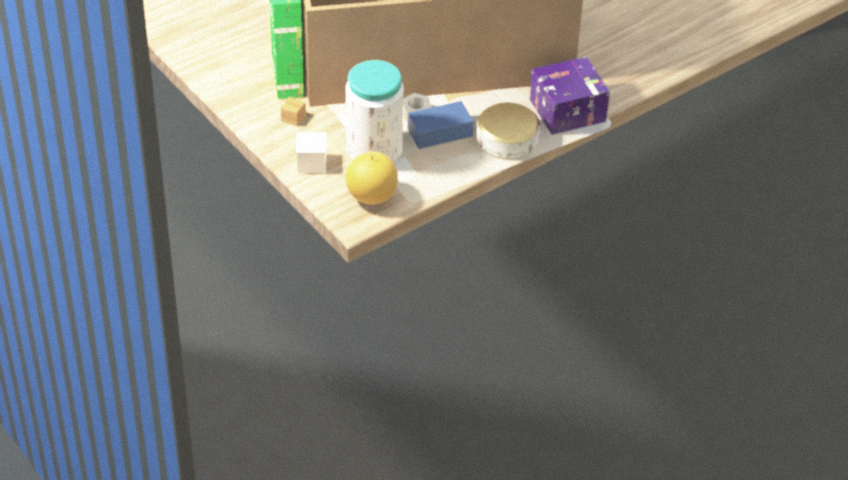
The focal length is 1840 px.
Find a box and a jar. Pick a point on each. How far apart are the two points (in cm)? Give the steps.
Box: pixel (569, 95), depth ≈ 251.4 cm
Jar: pixel (374, 110), depth ≈ 240.9 cm
Difference in the image plane ≈ 26.5 cm
Depth difference = 251.4 - 240.9 = 10.5 cm
Total distance = √(difference in the image plane² + depth difference²) = √(26.5² + 10.5²) = 28.5 cm
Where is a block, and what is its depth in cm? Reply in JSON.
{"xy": [293, 111], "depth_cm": 252.7}
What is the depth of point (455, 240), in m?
3.573
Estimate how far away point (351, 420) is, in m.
3.251
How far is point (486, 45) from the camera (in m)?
2.547
